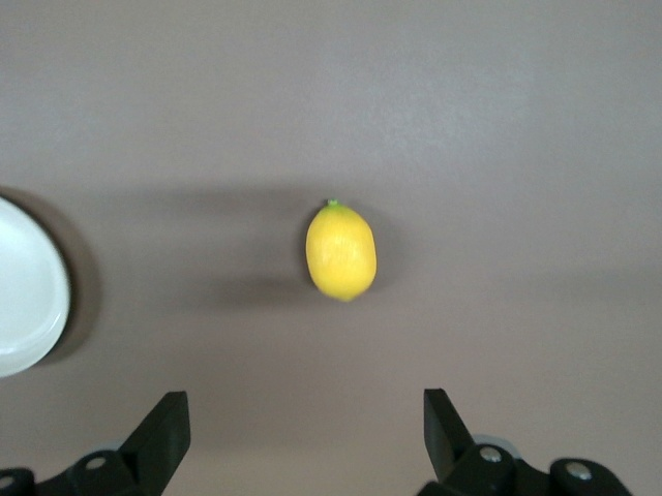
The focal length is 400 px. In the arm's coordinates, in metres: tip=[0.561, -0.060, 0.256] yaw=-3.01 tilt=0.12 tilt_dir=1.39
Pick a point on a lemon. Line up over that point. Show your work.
Lemon: pixel (341, 255)
Going straight down, the gripper lands at: (327, 266)
Gap right in the image: about 0.013 m
Gap up in the image: about 0.010 m
Image right, in the arm's axes = (cos(yaw), sin(yaw)) = (cos(-3.01), sin(-3.01)) = (-0.991, -0.131)
Image up, in the arm's axes = (-sin(yaw), cos(yaw)) = (0.131, -0.991)
Move = gap right * image right + gap up * image up = 0.013 * (-0.991, -0.131) + 0.010 * (0.131, -0.991) = (-0.012, -0.012) m
New position = tip + move = (0.561, -0.060) + (-0.012, -0.012) = (0.549, -0.072) m
Length of the move = sqrt((-0.012)^2 + (-0.012)^2) = 0.017 m
Lined up before moving (within 0.02 m)? 0.017 < 0.02, so yes
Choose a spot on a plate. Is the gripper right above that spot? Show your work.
Plate: pixel (35, 289)
Going straight down, the gripper lands at: (327, 266)
Gap right in the image: about -0.305 m
Gap up in the image: about -0.034 m
Image right, in the arm's axes = (cos(yaw), sin(yaw)) = (cos(-3.01), sin(-3.01)) = (-0.991, -0.131)
Image up, in the arm's axes = (-sin(yaw), cos(yaw)) = (0.131, -0.991)
Move = gap right * image right + gap up * image up = -0.305 * (-0.991, -0.131) + (-0.034) * (0.131, -0.991) = (0.298, 0.074) m
New position = tip + move = (0.561, -0.060) + (0.298, 0.074) = (0.859, 0.014) m
Length of the move = sqrt(0.298^2 + 0.074^2) = 0.307 m
Lined up (within 0.02 m)? 0.307 >= 0.02, so no
